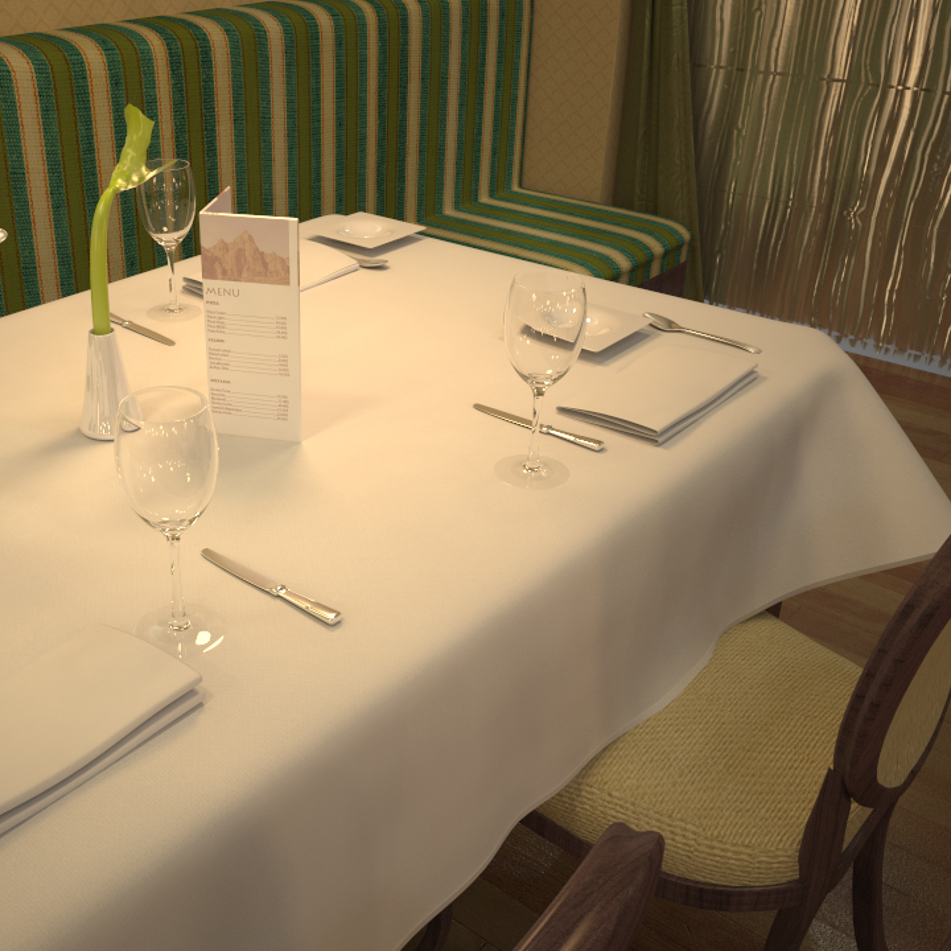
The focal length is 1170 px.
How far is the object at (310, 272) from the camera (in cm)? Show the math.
Endpoints: (198, 295), (343, 253)
True span ≈ 24.8 cm
Span in the image = √((343 - 198)² + (295 - 253)²) = 151 px
Depth = focal length · true span / span in the image = 1170 · 24.8 / 151 = 192.2 cm
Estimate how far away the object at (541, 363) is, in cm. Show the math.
Endpoints: (538, 267), (538, 482)
True span ≈ 23.5 cm
Span in the image = 482 - 267 = 215 px
Depth = focal length · true span / span in the image = 1170 · 23.5 / 215 = 127.9 cm
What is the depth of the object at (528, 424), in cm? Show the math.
Endpoints: (474, 407), (603, 447)
True span ≈ 16.5 cm
Span in the image = √((603 - 474)² + (447 - 407)²) = 135 px
Depth = focal length · true span / span in the image = 1170 · 16.5 / 135 = 143.0 cm
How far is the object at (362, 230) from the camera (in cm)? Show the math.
Endpoints: (300, 236), (425, 227)
True span ≈ 22.7 cm
Span in the image = √((425 - 300)² + (236 - 227)²) = 125 px
Depth = focal length · true span / span in the image = 1170 · 22.7 / 125 = 212.5 cm
